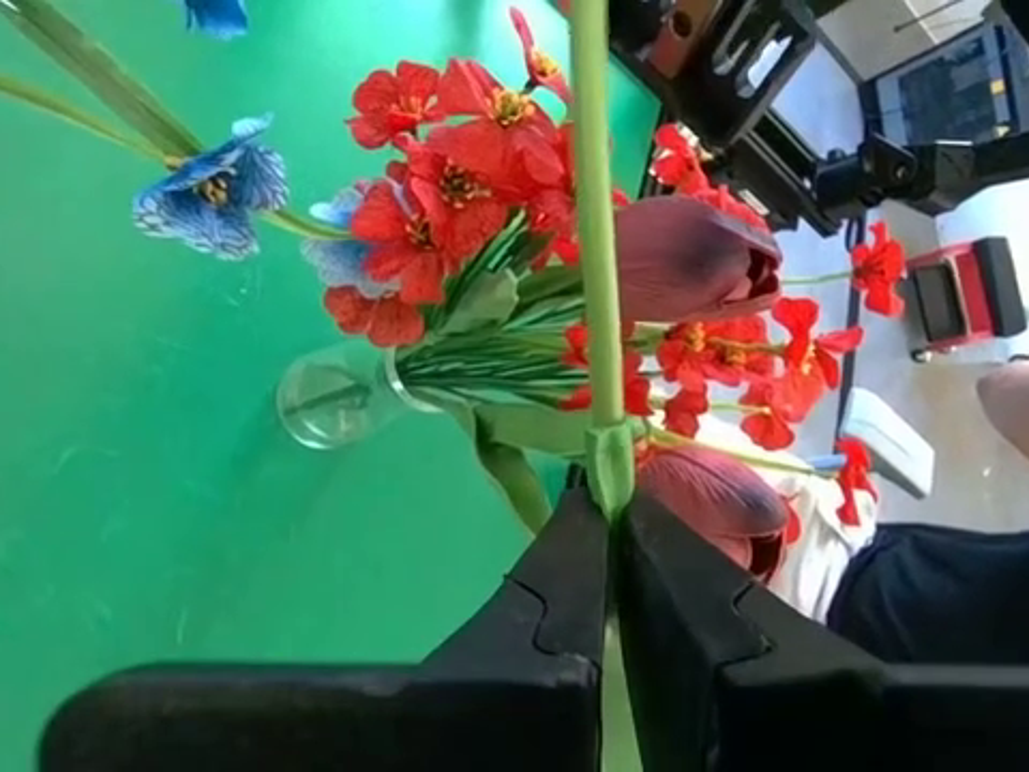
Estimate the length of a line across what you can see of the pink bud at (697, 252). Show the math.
True span ≈ 2.9 cm
Edge pixels: (697, 202), (697, 318)
Span in the image = 318 - 202 = 116 px
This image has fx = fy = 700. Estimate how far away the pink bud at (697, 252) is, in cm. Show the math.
Depth = focal length · true span / span in the image = 700 · 2.9 / 116 = 17.5 cm
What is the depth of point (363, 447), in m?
0.457
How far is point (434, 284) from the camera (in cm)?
19.8
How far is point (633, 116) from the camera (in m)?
0.649
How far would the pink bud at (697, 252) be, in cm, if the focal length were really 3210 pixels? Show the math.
Depth = focal length · true span / span in the image = 3210 · 2.9 / 116 = 80.2 cm
